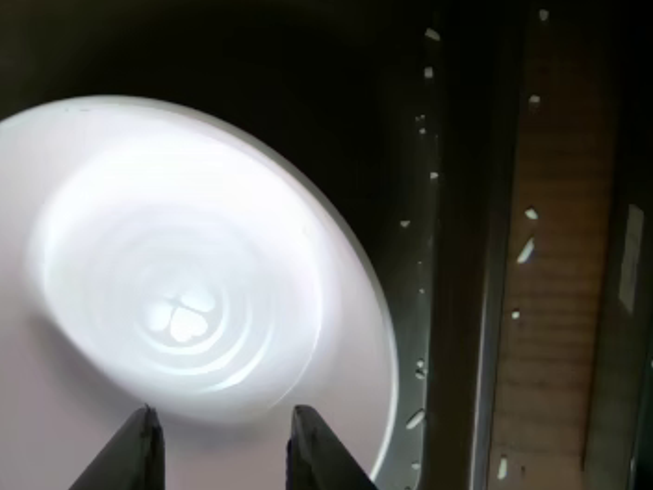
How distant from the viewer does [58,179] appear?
156 millimetres

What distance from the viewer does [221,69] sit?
0.158m

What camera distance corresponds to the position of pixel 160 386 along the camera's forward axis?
0.591 ft

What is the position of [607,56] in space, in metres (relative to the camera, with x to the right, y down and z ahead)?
(0.065, -0.044, 0.155)

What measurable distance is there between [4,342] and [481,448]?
0.460 feet

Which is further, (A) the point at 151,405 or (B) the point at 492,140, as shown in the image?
(A) the point at 151,405

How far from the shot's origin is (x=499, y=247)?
167mm

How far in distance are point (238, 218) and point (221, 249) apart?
11 mm

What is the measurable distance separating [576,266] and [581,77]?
0.155ft

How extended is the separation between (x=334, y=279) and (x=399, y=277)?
0.065ft

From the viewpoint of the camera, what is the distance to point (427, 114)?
6.27 inches

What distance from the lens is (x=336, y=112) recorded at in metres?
0.160

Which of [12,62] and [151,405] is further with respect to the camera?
[151,405]

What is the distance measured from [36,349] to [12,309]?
16mm

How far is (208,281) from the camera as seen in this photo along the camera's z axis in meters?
0.170

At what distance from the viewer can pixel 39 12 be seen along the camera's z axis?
156mm

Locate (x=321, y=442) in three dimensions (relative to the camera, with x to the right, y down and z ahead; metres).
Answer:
(-0.001, 0.026, 0.081)

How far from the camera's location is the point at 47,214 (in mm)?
161

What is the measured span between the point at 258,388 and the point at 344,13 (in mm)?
105

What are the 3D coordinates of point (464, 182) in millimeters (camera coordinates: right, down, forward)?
(34, -16, 163)
